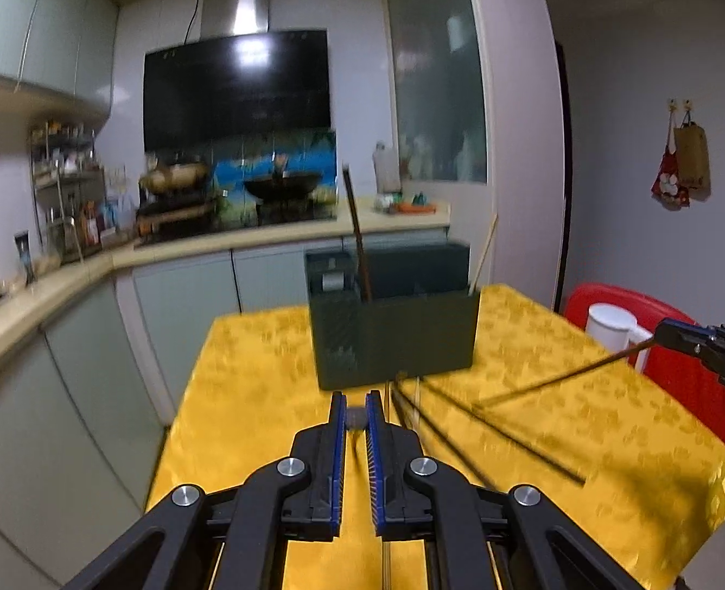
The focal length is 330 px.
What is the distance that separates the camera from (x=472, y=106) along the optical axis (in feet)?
2.93

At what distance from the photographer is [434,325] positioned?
0.40 m

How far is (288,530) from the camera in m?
0.06

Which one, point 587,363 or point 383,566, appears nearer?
point 383,566

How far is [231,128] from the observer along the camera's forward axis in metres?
1.25

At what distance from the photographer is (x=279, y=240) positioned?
1047mm

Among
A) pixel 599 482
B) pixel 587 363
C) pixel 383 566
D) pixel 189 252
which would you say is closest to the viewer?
pixel 383 566

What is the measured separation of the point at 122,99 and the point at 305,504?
1877 millimetres

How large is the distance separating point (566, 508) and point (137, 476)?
1.17 metres

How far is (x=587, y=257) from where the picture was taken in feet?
6.41

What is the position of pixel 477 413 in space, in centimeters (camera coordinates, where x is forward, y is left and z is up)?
(35.1, -13.4, -13.4)

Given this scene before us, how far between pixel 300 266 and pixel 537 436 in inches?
35.96

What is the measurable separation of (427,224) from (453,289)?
761 millimetres

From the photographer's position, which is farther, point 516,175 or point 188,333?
point 188,333

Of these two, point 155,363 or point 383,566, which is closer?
point 383,566

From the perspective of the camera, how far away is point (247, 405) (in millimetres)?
380

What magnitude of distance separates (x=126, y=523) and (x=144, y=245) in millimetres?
934

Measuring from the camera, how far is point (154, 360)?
105.1 centimetres

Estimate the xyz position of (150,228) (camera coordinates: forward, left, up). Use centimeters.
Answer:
(127.6, 95.1, 31.7)

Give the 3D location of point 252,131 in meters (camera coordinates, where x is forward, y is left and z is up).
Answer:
(1.277, 0.470, 0.721)

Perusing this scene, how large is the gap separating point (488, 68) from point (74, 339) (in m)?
1.37

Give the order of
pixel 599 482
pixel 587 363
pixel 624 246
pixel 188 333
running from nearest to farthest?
pixel 599 482, pixel 587 363, pixel 188 333, pixel 624 246

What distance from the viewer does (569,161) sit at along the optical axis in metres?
1.84
